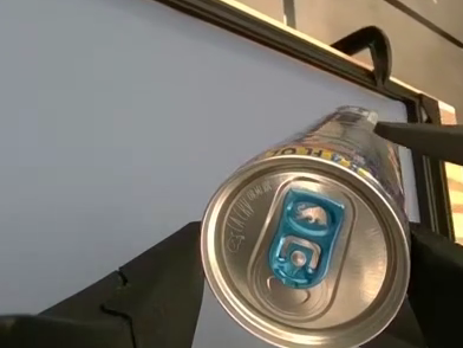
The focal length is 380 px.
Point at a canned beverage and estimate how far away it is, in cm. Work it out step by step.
Position in the image: (305, 227)
Edges: (265, 152), (372, 336)
Span in the image = √((372 − 265)² + (336 − 152)²) = 213 px
True span ≈ 5.3 cm
Depth = focal length × true span ÷ span in the image = 380 × 5.3 ÷ 213 = 9.5 cm
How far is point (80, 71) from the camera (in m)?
0.327
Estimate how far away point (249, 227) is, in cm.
10.0
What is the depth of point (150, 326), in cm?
6.7
